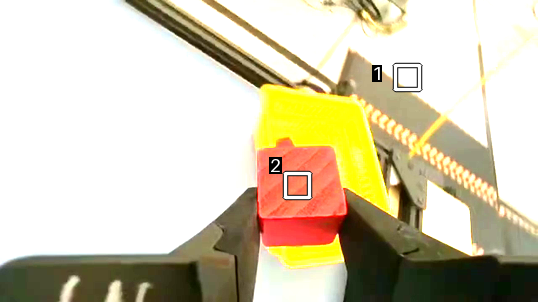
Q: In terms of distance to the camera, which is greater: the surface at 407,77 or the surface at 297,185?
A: the surface at 407,77
